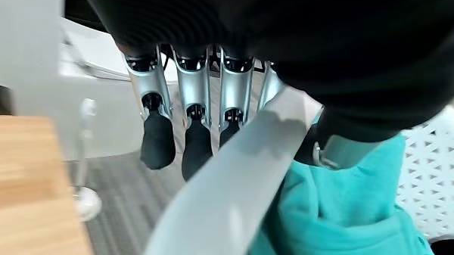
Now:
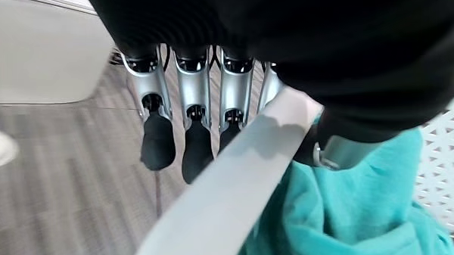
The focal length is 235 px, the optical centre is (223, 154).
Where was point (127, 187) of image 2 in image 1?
hidden
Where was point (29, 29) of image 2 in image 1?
[115, 102]
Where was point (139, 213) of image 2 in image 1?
hidden
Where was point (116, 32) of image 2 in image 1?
on the gripper
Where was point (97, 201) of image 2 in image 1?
hidden
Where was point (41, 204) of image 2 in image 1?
[130, 249]
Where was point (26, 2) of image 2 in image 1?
[117, 83]
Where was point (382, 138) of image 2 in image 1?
on the gripper
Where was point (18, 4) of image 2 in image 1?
[111, 85]
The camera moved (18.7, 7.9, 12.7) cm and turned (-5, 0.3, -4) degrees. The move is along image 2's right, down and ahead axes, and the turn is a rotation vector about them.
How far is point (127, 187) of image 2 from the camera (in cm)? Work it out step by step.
Match in image 1: hidden, so can't triangulate
Depth by eye ≈ 82.8 cm
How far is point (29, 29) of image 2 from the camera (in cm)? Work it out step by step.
Match in image 1: (115, 102)
Lens distortion: small
Corrected for the turn = (115, 102) rotated by (5, -0.3, 4) degrees = (116, 72)
Disparity in x = 116 - 29 = 87 px
Pixels from centre = 116 - 223 = -107 px
Depth = (focal length × move right - pixels from centre × move ahead) / disparity = (235 × 18.7 - (-107) × 12.7) / 87 = (4394.5 - (-1358.9)) / 87 = 5753.4 / 87 = 66.1 cm
